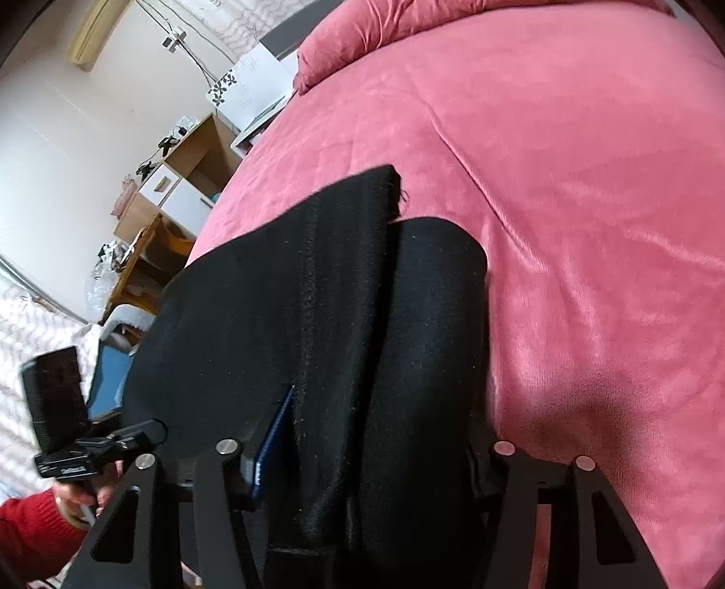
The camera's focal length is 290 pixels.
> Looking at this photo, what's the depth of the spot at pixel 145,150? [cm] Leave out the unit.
158.9
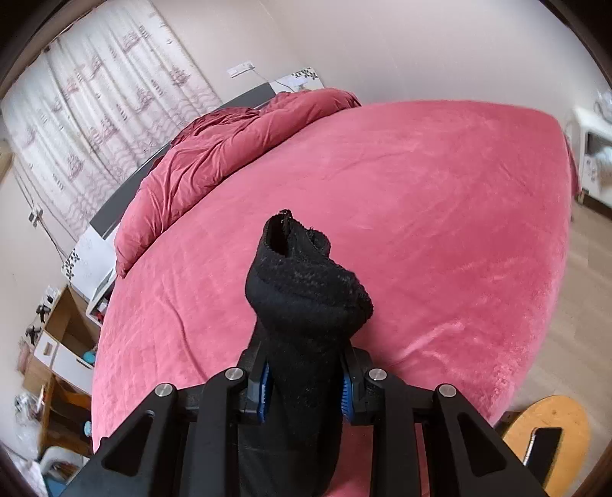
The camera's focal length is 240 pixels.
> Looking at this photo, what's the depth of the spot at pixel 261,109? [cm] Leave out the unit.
172.7
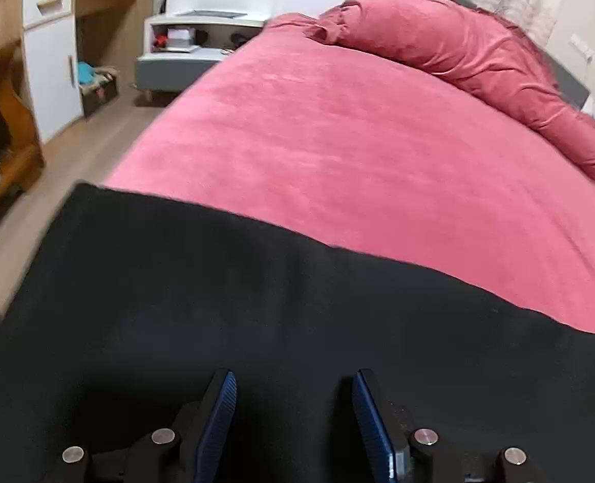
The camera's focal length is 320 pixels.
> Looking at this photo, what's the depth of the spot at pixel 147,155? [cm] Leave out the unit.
23.6
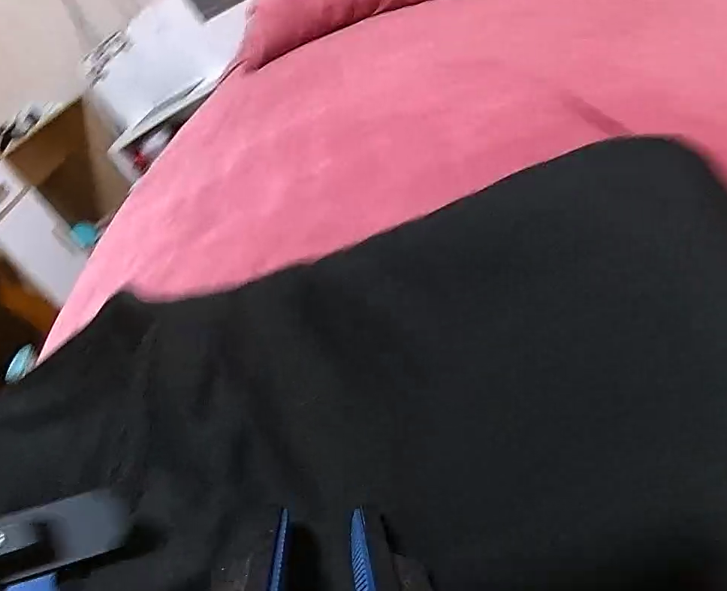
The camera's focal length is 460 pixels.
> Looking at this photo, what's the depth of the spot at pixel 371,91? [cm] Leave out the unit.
45.7
